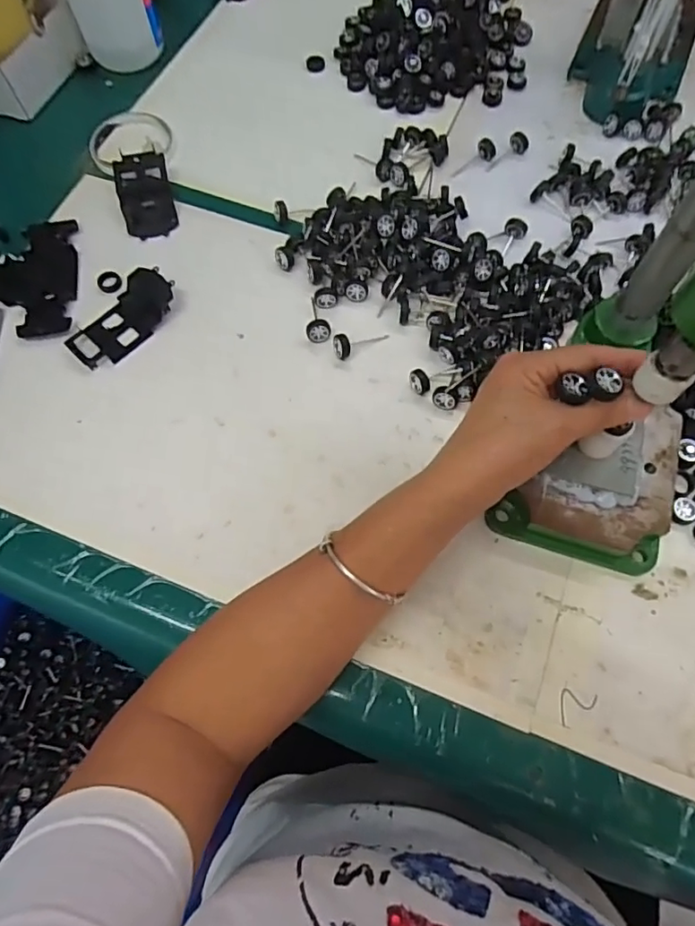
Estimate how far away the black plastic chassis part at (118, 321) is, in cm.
45.7
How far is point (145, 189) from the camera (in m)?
0.50
